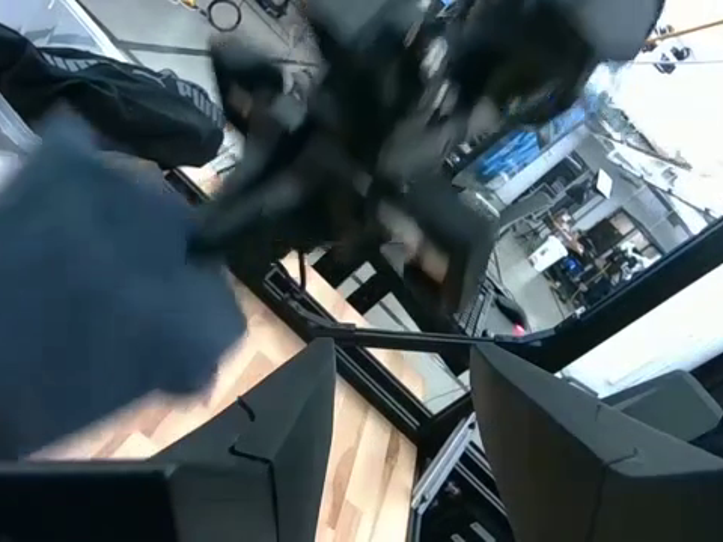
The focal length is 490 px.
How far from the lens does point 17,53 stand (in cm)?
35.6

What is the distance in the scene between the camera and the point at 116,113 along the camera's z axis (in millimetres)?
383

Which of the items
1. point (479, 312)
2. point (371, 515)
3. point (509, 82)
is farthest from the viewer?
point (479, 312)

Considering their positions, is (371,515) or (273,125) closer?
(273,125)

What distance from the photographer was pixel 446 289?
0.206 meters

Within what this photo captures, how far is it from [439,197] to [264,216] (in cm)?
7.7

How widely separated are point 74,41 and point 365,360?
55.3cm

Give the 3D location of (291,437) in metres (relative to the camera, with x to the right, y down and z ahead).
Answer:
(-0.010, 0.023, 0.066)

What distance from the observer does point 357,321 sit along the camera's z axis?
852mm

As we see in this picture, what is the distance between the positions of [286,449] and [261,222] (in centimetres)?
16.5

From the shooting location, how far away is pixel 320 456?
8.7 centimetres

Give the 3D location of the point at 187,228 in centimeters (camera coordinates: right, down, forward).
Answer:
(-7.8, -1.9, 21.8)

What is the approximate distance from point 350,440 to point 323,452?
58.7 centimetres

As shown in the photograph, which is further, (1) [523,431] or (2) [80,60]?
(2) [80,60]

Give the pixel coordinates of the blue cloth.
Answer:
[54, 300]

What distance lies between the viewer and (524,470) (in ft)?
0.259

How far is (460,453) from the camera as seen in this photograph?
27.52 inches

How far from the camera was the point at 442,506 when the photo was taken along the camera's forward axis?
0.758 meters
